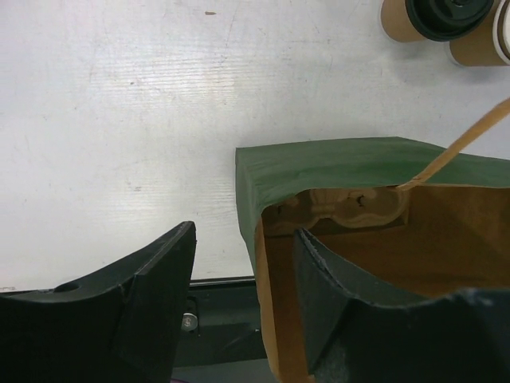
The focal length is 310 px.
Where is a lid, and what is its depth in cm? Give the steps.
Pixel: (443, 20)
Edges: (410, 20), (481, 20)
Span in the image = 481 - 410 = 71 px
True span ≈ 6.7 cm
Depth = focal length · true span / span in the image = 310 · 6.7 / 71 = 29.3 cm
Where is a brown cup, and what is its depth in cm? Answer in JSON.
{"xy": [482, 48], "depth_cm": 33.7}
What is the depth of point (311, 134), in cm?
41.3
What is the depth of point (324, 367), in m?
0.08
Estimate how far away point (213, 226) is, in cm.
43.3
